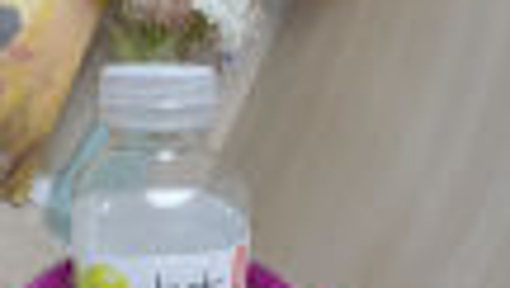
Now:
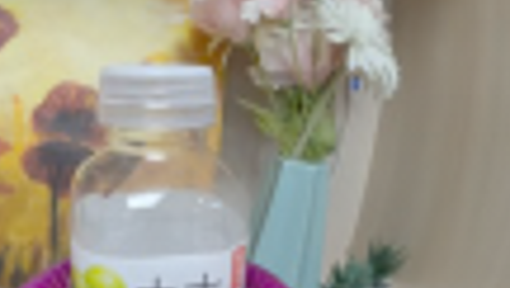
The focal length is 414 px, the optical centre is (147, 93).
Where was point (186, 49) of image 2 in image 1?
out of view
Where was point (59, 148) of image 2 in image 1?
out of view
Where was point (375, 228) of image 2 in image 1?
hidden
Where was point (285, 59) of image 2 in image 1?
out of view
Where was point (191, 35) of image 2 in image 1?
out of view
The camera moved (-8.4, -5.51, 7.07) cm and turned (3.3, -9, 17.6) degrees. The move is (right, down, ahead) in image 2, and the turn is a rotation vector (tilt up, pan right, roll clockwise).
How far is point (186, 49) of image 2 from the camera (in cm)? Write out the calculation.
Match in image 1: out of view, so can't triangulate
Depth by eye ≈ 45.0 cm
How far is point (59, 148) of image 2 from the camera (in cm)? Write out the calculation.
Match in image 1: out of view, so can't triangulate
Depth by eye ≈ 43.2 cm
